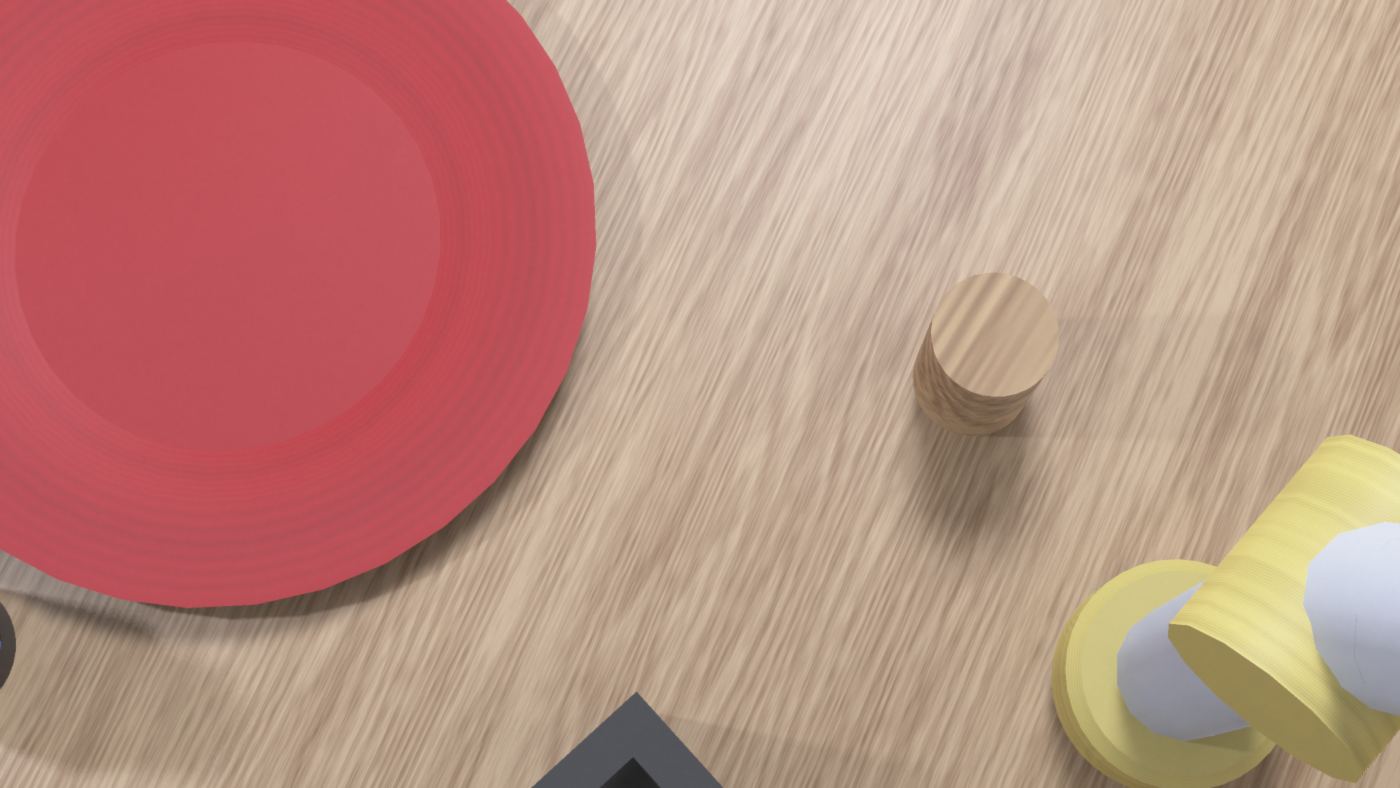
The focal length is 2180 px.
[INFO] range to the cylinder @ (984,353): 64 cm
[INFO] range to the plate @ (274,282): 70 cm
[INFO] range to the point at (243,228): 71 cm
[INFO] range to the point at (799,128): 72 cm
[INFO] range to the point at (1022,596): 68 cm
